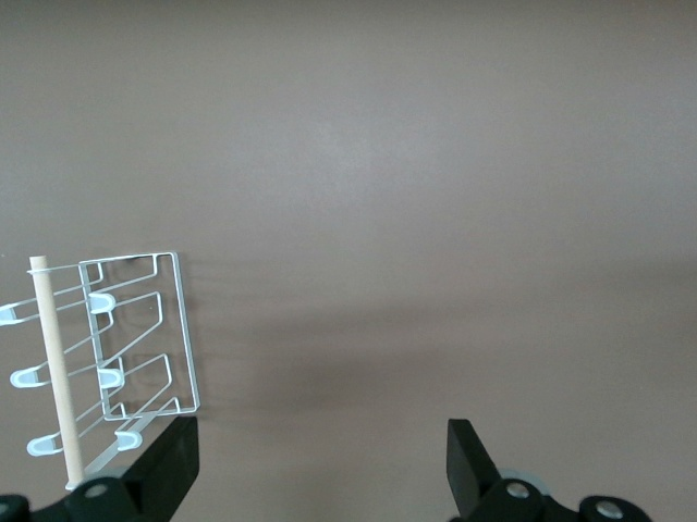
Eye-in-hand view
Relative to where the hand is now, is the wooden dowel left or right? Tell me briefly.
From what I can see, left.
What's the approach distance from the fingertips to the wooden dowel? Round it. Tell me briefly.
Close to 25 centimetres.
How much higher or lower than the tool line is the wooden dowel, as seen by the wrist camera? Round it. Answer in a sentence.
Nudge it 3 centimetres up.
